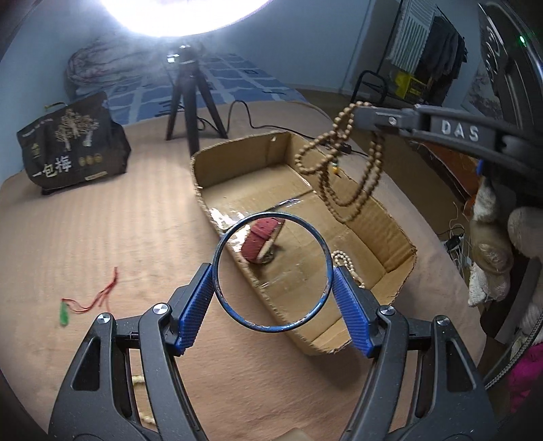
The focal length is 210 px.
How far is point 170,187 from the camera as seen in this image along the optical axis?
0.929ft

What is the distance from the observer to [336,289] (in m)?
0.107

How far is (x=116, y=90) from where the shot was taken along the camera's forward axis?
0.556 m

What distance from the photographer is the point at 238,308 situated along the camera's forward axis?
0.197 metres

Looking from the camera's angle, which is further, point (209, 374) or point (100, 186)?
point (100, 186)

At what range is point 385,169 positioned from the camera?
1.045m

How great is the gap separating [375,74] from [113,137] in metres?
1.854

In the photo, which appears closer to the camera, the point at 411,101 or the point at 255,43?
the point at 255,43

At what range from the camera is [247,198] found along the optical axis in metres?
0.282

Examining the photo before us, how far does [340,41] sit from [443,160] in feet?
4.360

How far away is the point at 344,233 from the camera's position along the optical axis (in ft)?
0.891

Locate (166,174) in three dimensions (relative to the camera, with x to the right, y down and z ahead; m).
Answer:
(-0.169, -0.063, 0.298)

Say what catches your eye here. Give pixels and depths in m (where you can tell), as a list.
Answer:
- open cardboard box (390,234): 0.229 m
- red bracelet (263,241)
- thin blue bangle (273,271)

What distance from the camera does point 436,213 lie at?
0.897m

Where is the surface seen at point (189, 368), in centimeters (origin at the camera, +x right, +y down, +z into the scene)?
(-7.9, 14.8, 14.8)

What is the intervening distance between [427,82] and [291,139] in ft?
7.816

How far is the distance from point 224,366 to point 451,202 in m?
1.505

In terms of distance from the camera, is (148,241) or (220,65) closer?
(148,241)
